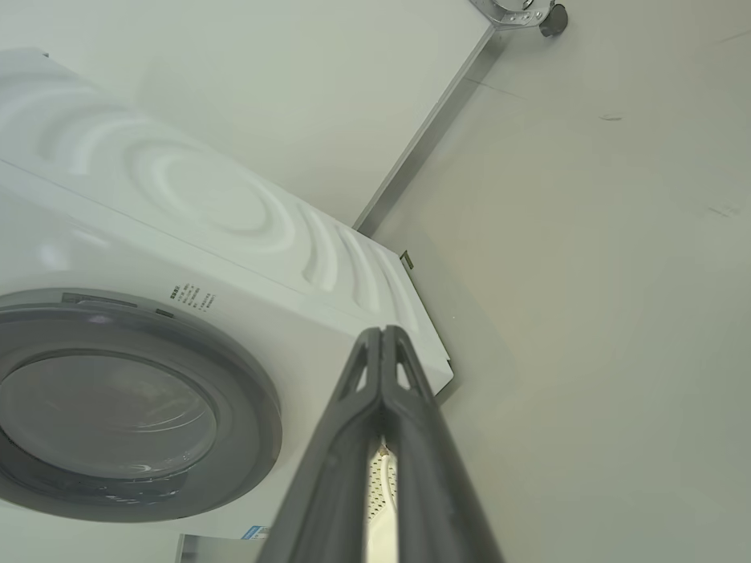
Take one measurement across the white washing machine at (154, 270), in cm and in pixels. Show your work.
Physical size ≈ 63.7 cm
Endpoints: (121, 521), (174, 130)
Size in pixels = √((174 − 121)² + (521 − 130)²) = 395 px
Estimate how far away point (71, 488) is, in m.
0.603
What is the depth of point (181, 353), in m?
0.467
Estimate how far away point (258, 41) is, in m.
0.881
